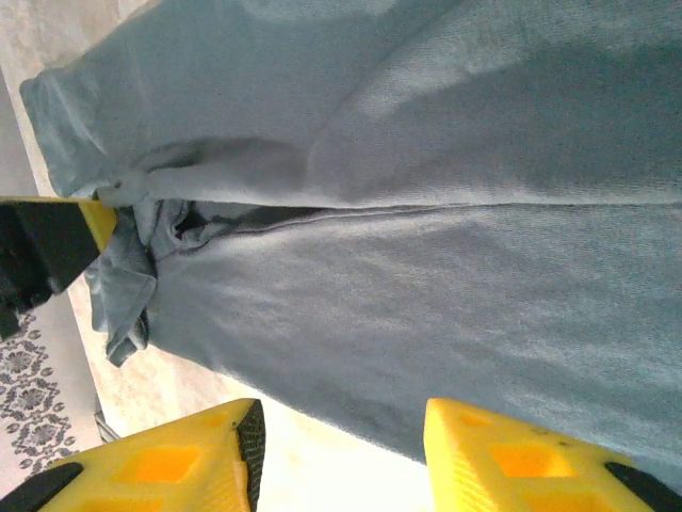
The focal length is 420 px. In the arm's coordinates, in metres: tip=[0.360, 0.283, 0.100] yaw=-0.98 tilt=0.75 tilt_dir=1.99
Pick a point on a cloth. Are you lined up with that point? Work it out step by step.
Cloth: pixel (426, 268)
Spot straight below the gripper: (502, 298)
Offset right in the image ≈ -0.032 m
Offset up in the image ≈ 0.005 m
Image right, in the arm's axes = (cos(yaw), sin(yaw)) = (cos(-0.98), sin(-0.98)) = (0.557, -0.830)
Image up, in the arm's axes = (-sin(yaw), cos(yaw)) = (0.830, 0.557)
Move = offset right × image right + offset up × image up = -0.032 × (0.557, -0.830) + 0.005 × (0.830, 0.557) = (-0.014, 0.029) m
New position = tip + move = (0.360, 0.283) + (-0.014, 0.029) = (0.346, 0.312) m
Distance to move = √((-0.014)² + 0.029²) = 0.032 m
Lined up (within 0.02 m)? 0.032 ≥ 0.02, so no
